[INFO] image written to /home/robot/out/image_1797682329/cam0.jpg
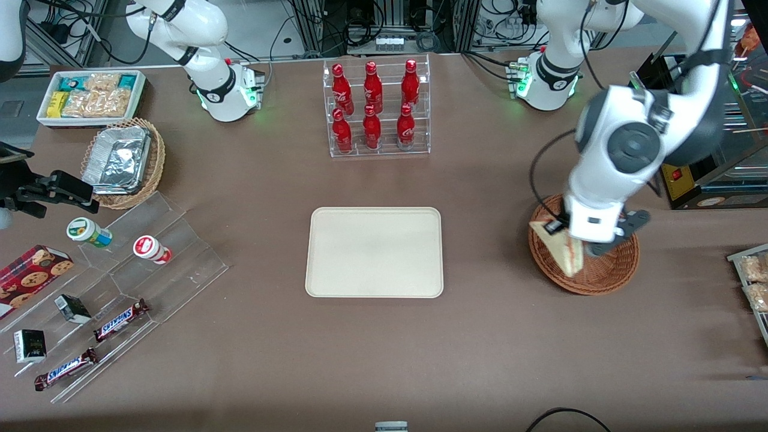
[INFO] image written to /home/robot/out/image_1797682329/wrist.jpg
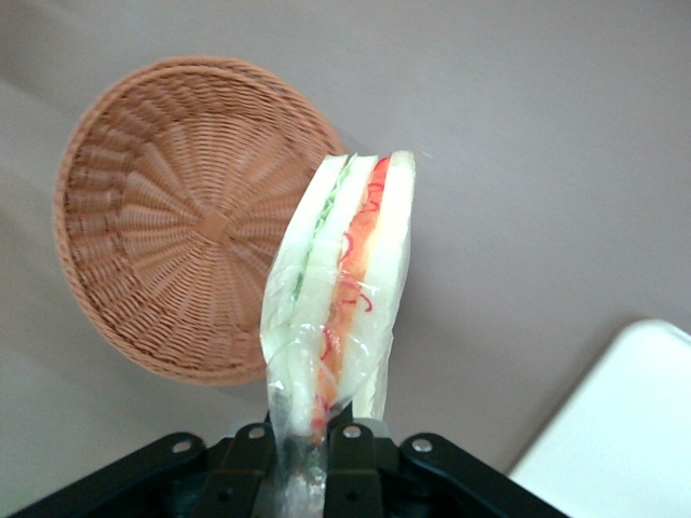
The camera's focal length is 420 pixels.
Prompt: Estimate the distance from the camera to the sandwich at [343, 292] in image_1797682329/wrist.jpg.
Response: 147 mm.

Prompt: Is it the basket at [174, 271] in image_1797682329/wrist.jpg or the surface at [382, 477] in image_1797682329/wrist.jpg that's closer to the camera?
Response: The surface at [382, 477] in image_1797682329/wrist.jpg.

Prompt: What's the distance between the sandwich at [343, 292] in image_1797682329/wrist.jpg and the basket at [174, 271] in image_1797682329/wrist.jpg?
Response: 327 mm.

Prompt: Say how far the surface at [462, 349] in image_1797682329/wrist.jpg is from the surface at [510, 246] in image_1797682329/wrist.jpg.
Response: 109 mm.

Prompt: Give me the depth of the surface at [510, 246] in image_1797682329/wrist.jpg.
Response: 391 mm.

